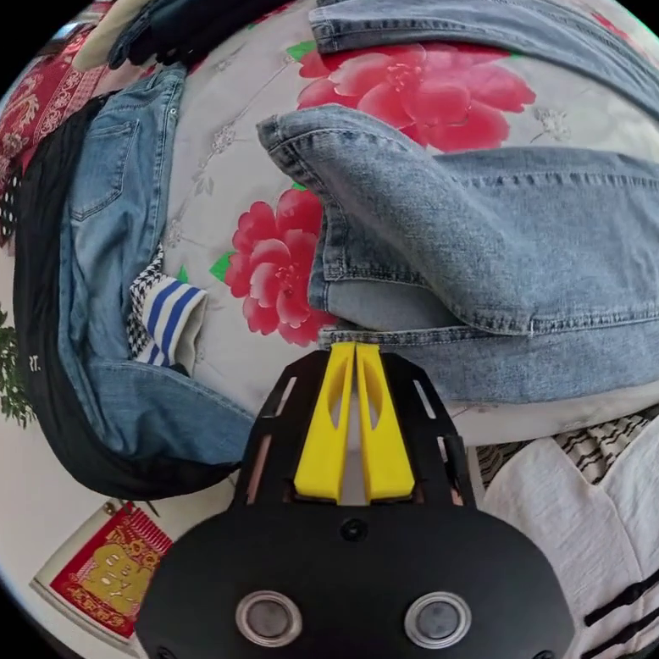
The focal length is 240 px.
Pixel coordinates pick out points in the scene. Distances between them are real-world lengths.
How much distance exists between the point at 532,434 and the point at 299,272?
24.7 cm

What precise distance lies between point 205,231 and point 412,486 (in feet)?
0.853

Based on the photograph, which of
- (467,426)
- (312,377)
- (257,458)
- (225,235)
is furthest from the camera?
(225,235)

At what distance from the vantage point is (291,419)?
79mm

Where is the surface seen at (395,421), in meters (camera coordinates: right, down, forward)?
(0.022, 0.031, 0.075)

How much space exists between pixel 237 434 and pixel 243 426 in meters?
0.020

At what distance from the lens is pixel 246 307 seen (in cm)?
21.3

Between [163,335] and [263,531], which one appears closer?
[263,531]

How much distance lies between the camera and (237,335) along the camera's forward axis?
22.3 cm

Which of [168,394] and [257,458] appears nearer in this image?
[257,458]

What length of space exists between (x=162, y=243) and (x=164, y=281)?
6.4cm

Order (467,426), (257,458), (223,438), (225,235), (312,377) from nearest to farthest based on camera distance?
(257,458)
(312,377)
(467,426)
(225,235)
(223,438)

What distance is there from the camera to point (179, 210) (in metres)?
0.222

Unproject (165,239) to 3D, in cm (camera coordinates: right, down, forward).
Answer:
(-19.7, -10.8, 23.8)

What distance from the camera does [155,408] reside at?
0.228 m

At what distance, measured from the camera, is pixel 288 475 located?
2.41 inches

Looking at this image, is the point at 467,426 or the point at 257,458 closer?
the point at 257,458

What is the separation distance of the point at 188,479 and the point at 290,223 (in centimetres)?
34.3

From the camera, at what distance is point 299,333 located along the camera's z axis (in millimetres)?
198

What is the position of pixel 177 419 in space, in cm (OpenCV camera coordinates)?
(-19.2, 10.7, 25.2)

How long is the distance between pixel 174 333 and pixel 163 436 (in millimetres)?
141

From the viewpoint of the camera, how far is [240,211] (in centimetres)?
19.5

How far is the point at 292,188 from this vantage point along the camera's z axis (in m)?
0.173
